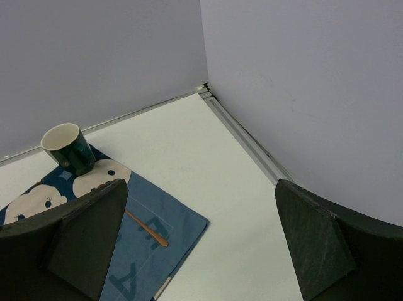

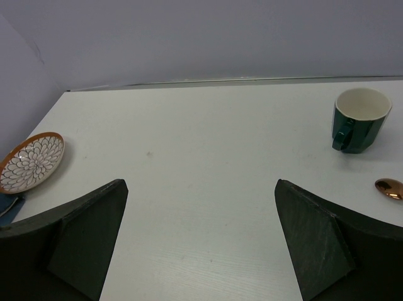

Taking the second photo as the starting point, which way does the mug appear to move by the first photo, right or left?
left
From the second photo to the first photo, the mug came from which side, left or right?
right
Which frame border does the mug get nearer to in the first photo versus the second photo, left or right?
left
